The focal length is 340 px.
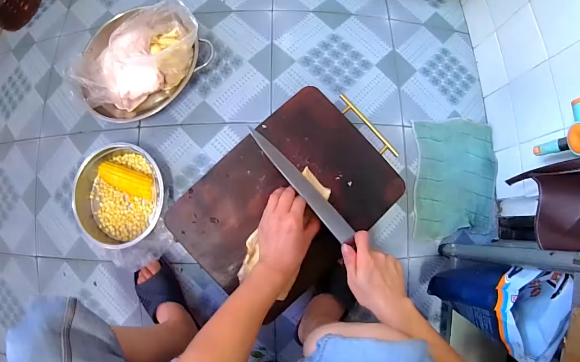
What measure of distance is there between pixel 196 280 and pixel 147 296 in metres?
0.116

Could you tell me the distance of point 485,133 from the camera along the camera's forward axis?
769 mm

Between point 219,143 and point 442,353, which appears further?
point 219,143

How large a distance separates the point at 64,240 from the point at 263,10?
0.749 m

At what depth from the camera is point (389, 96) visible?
2.505 feet

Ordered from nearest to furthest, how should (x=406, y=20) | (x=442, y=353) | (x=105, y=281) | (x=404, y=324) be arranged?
(x=442, y=353)
(x=404, y=324)
(x=105, y=281)
(x=406, y=20)

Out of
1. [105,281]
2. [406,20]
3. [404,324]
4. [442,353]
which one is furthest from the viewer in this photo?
[406,20]

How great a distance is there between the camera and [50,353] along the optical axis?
244 millimetres

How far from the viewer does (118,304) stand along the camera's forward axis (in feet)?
2.167

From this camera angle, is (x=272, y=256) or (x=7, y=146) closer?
(x=272, y=256)

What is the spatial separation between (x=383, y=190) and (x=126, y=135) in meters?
0.577

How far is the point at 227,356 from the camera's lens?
347mm

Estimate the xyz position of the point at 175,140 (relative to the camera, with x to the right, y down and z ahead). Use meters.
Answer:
(-0.256, -0.094, 0.716)

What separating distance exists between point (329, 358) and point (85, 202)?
2.157ft

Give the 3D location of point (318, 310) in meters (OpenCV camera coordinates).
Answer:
(0.057, 0.262, 0.645)

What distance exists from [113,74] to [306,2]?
1.658ft

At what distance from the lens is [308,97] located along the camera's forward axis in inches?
22.84

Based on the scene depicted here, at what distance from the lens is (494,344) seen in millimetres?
640

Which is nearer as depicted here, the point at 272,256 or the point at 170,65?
the point at 272,256

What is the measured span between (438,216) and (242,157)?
18.99 inches

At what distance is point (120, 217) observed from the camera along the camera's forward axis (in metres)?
0.681

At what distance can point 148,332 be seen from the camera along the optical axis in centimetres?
49.7

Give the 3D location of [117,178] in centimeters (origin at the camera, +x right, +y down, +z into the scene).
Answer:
(-37.5, -1.0, 66.2)
